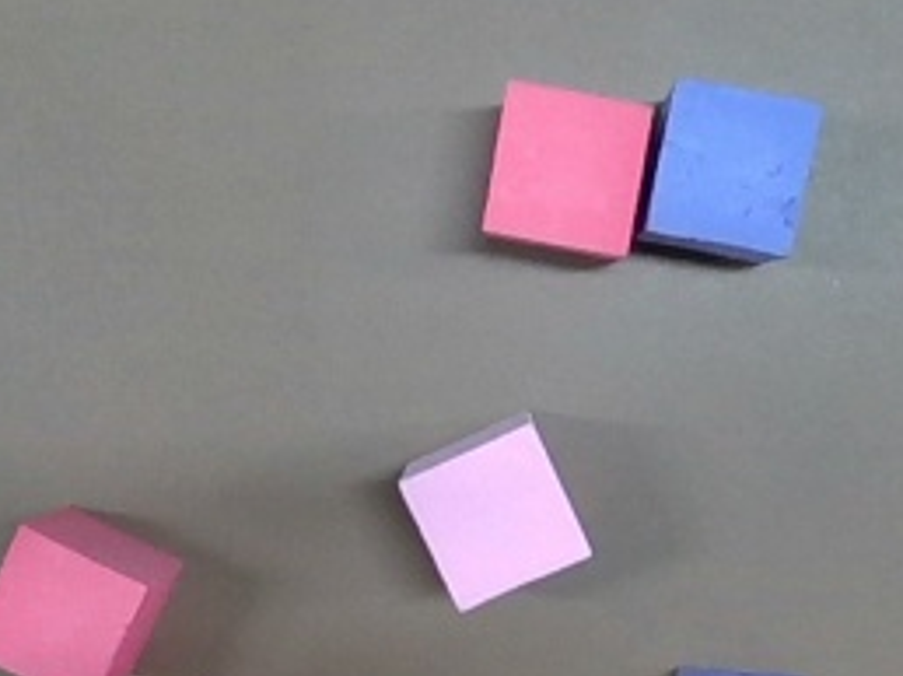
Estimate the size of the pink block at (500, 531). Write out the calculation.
Physical size ≈ 6.4 cm
Edge pixels: (460, 443), (526, 586)
Apparent size = √((526 - 460)² + (586 - 443)²) = 157 px
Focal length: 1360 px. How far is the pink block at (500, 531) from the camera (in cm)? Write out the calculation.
Distance from the camera = focal length × physical size / apparent size = 1360 × 6.4 / 157 = 55.4 cm
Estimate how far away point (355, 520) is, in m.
0.613
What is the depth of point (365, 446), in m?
0.609
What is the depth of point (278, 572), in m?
0.617
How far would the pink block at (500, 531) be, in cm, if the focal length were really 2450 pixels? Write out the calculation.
Distance from the camera = focal length × physical size / apparent size = 2450 × 6.4 / 157 = 99.9 cm
